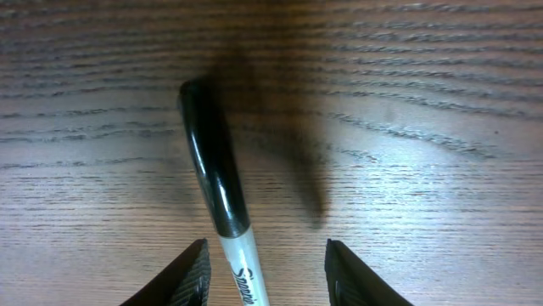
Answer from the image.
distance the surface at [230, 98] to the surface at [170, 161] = 0.032 meters.
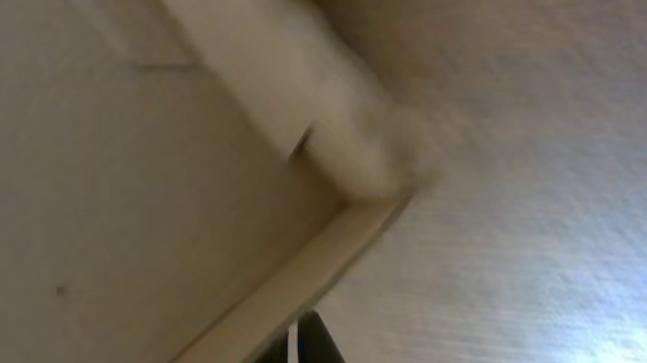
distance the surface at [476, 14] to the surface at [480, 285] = 0.076 meters.
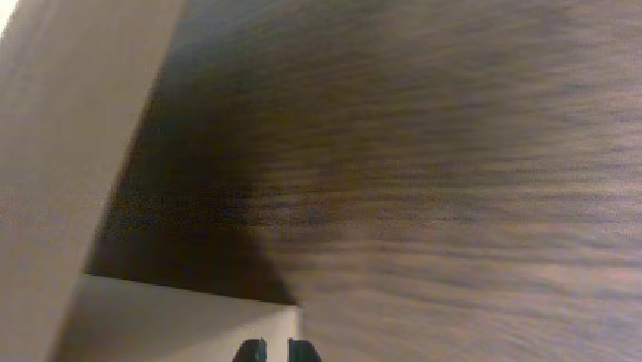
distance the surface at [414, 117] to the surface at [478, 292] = 0.055 meters.
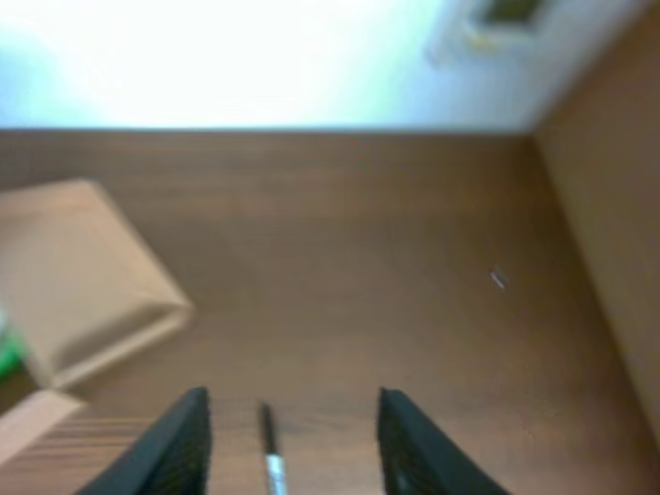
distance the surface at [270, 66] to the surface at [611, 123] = 0.464 meters.
